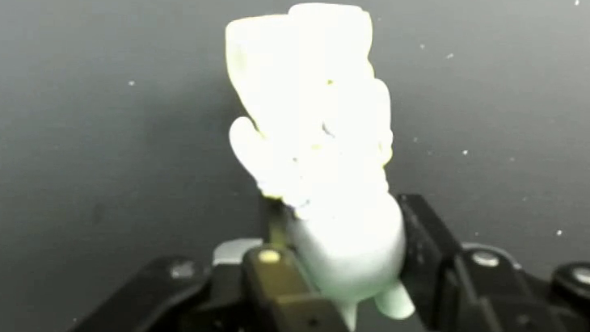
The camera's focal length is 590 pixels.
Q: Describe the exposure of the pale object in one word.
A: Overexposed
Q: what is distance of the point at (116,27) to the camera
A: Roughly 21.5 cm.
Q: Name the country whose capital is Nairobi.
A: Nairobi is the capital of Kenya.
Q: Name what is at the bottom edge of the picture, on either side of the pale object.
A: Black gripper fingers
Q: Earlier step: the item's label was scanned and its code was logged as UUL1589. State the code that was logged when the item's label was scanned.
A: The logged code was UUL1589.
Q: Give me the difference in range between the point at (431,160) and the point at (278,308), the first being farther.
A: Roughly 14.6 cm.
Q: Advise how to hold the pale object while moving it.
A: Grip gently but securely
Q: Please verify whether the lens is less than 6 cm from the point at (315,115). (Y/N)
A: N.
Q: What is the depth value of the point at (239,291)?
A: Roughly 12.3 cm.
